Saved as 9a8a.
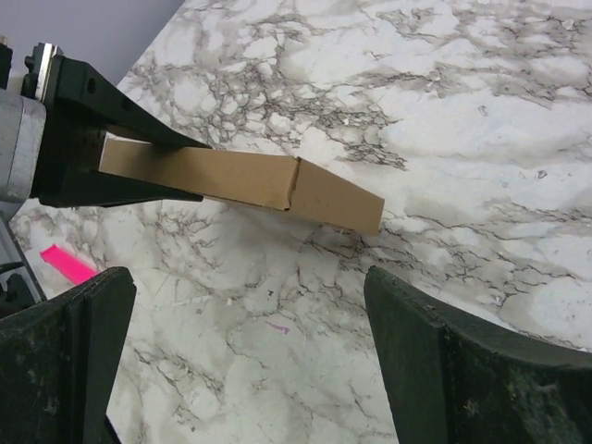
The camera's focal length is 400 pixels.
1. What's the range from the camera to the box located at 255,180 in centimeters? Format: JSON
{"value_cm": 23.4}
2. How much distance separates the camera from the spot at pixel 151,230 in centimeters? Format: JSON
{"value_cm": 48.9}
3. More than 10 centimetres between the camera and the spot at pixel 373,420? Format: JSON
{"value": true}
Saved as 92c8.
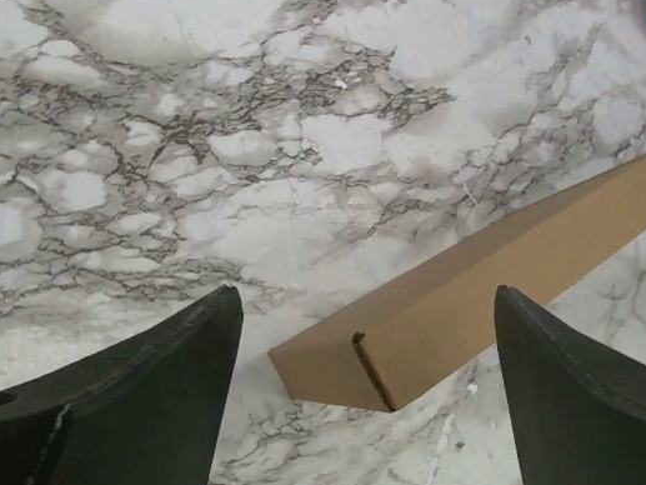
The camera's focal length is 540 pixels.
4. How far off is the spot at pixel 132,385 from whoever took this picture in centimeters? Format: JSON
{"value_cm": 9.0}
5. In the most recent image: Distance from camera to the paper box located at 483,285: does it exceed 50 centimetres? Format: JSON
{"value": false}
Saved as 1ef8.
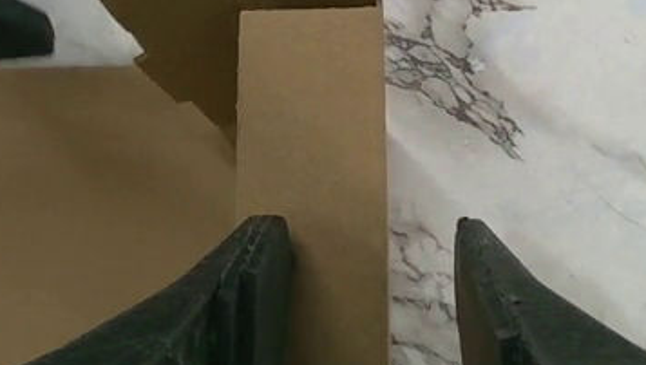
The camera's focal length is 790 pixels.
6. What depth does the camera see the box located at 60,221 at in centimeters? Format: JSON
{"value_cm": 29.3}
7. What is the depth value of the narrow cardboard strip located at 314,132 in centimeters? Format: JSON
{"value_cm": 15.7}
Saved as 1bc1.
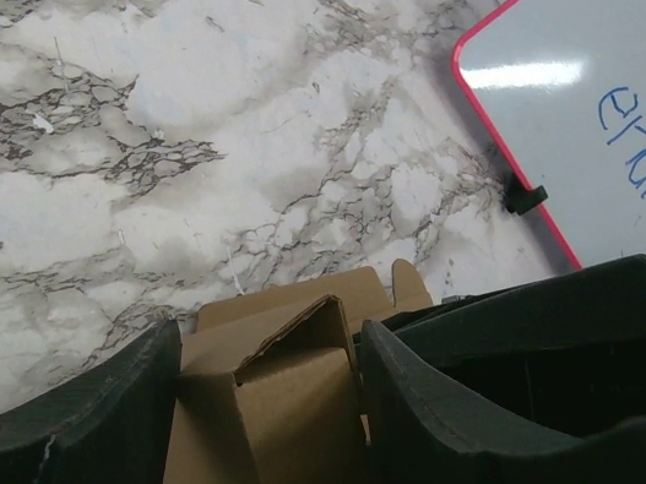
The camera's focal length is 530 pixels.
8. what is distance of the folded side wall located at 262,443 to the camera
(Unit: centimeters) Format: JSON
{"value_cm": 12.0}
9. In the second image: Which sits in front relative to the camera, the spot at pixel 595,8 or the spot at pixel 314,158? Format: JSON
{"value": "spot at pixel 314,158"}
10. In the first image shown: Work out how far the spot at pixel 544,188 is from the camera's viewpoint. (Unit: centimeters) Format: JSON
{"value_cm": 32.0}
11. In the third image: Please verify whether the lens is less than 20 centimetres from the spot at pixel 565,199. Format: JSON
{"value": false}
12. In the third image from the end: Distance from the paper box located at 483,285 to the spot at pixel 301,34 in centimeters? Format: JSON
{"value_cm": 22.9}
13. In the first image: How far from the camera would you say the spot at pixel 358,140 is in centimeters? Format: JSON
{"value_cm": 41.2}
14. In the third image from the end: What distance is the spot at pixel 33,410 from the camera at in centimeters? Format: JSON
{"value_cm": 7.2}
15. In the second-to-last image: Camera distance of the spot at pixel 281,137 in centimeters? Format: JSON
{"value_cm": 15.9}
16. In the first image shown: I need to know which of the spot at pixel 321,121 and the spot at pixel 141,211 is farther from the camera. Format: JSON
{"value": "spot at pixel 141,211"}
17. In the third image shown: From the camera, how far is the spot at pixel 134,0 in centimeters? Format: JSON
{"value_cm": 17.2}
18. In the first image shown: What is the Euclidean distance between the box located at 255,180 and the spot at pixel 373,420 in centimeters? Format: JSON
{"value_cm": 20.0}
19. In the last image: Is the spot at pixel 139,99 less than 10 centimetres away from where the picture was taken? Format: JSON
{"value": false}
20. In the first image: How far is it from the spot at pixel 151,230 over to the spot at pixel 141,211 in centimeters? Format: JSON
{"value_cm": 4.2}
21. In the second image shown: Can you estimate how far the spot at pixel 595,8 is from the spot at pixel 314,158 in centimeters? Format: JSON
{"value_cm": 33.3}
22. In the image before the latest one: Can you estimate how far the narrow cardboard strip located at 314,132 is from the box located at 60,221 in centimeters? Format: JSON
{"value_cm": 16.6}
